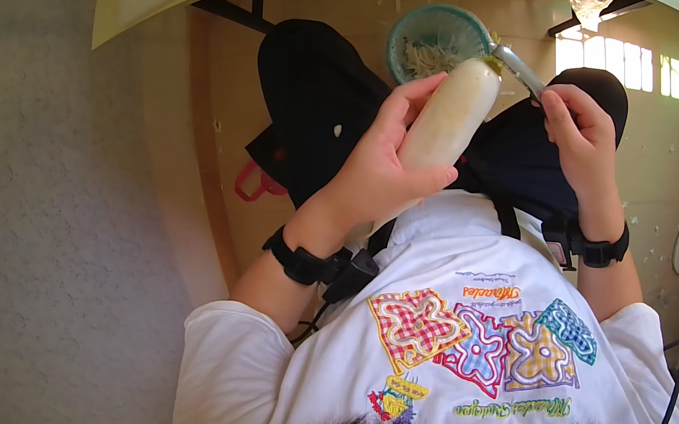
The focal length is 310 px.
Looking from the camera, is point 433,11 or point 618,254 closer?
point 618,254

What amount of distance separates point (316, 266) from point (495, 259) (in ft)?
0.589

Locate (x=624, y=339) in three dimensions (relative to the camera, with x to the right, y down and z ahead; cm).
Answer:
(29.4, 14.8, 19.5)

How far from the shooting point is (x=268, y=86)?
46.6 cm

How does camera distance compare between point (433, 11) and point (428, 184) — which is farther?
point (433, 11)

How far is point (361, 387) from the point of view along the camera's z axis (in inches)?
7.00

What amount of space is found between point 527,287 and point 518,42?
98.2cm

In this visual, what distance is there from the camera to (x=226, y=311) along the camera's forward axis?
0.916 ft

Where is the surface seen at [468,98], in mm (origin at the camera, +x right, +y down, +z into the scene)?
(96, -86, 206)

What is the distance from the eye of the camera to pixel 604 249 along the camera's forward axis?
0.743 ft

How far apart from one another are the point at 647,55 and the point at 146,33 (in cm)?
183.0

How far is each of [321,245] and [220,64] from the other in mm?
1122

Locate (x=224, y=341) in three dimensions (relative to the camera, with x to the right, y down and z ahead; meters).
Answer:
(-0.107, 0.117, 0.245)

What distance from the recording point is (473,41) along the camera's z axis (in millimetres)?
639

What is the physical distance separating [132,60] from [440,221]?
3.023ft

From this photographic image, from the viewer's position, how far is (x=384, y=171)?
0.237m

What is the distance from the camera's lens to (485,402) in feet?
0.550

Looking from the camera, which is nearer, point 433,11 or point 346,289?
point 346,289

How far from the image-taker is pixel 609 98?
1.196 feet

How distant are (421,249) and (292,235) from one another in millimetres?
128

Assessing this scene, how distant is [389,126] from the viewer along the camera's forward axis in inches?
9.28
